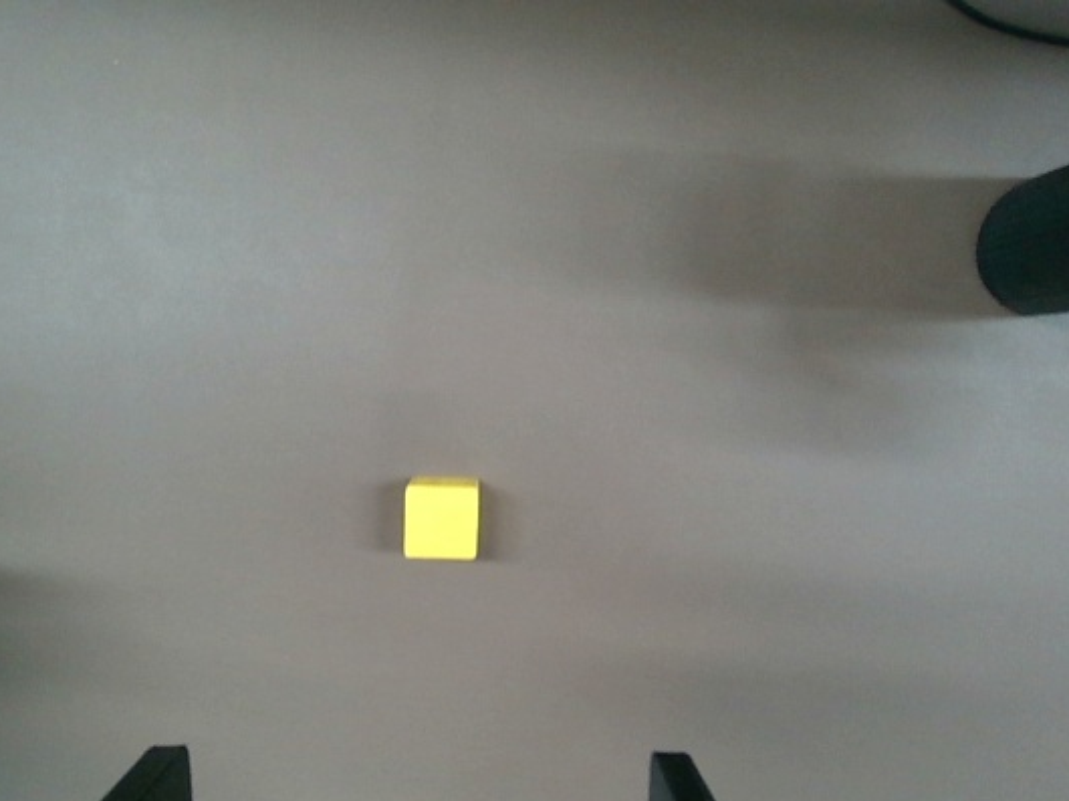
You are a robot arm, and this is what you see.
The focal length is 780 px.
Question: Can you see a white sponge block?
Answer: No

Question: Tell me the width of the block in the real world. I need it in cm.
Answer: About 5.4 centimeters

